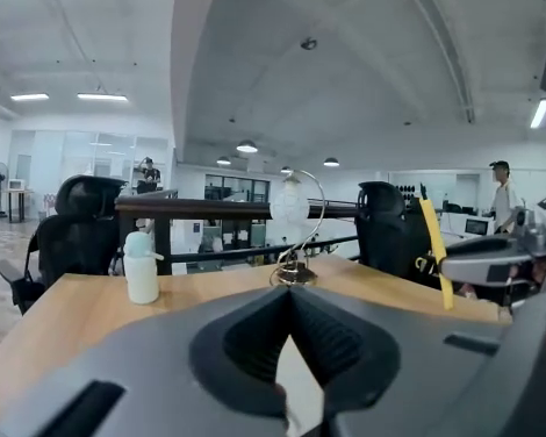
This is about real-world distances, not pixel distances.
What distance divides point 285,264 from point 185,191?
6.079m

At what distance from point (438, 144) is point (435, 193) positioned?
133.4cm

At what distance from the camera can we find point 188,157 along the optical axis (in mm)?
5677

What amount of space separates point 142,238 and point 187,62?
162.5cm

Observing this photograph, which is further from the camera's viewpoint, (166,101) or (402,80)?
(166,101)

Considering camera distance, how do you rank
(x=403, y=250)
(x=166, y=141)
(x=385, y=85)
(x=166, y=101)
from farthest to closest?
1. (x=166, y=141)
2. (x=166, y=101)
3. (x=385, y=85)
4. (x=403, y=250)

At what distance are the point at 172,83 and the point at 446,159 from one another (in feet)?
19.350

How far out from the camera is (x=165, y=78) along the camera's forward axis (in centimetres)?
252.1

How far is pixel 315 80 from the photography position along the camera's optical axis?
255.7cm

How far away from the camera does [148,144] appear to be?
3797mm

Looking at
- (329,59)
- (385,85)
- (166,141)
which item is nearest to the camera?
(329,59)

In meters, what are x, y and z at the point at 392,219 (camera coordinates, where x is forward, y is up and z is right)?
(0.626, -0.012, 0.485)

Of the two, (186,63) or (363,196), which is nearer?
(363,196)

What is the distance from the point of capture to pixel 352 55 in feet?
5.878

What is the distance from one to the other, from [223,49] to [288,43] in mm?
1041

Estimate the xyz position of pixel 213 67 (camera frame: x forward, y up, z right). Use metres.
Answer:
(2.408, 2.639, -1.136)

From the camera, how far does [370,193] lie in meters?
0.775

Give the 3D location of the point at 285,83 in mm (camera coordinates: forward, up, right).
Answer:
(2735, 2553, 189)

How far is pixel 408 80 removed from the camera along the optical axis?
6.423 ft

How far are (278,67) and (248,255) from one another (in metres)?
3.133

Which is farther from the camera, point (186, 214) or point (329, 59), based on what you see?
point (329, 59)

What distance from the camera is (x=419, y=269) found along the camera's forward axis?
1.239 metres

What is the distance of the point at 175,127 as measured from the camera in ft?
8.854
